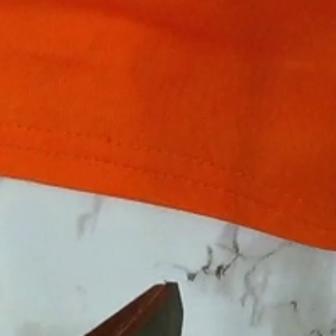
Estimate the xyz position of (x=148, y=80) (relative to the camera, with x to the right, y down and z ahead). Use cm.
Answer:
(-0.5, -2.4, 19.0)

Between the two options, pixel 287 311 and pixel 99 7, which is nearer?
pixel 99 7

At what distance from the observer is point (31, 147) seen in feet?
0.685

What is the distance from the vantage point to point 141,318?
125mm

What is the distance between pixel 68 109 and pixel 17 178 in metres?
0.030

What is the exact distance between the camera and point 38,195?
0.735 ft

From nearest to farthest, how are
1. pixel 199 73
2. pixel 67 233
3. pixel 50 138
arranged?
1. pixel 199 73
2. pixel 50 138
3. pixel 67 233

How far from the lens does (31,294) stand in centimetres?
24.2

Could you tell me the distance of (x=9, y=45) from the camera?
0.199 meters

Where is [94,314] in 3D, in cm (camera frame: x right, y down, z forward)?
(-2.5, 5.1, 23.9)

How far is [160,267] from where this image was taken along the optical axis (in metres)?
0.222

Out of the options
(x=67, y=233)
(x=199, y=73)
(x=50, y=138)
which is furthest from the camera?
(x=67, y=233)

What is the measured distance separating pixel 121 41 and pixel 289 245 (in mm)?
77

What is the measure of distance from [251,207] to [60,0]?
0.252ft

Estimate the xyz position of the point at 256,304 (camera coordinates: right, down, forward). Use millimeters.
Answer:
(29, 45, 217)

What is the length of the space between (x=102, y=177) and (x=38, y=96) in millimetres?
29

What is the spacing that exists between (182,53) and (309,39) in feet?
0.113

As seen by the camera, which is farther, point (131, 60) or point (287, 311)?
point (287, 311)

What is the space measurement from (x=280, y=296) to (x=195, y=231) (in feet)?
0.114

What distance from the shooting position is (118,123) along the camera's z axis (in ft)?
0.648

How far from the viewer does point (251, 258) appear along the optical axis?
210 millimetres

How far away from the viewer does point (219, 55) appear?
18.1cm

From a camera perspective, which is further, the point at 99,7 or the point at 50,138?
the point at 50,138
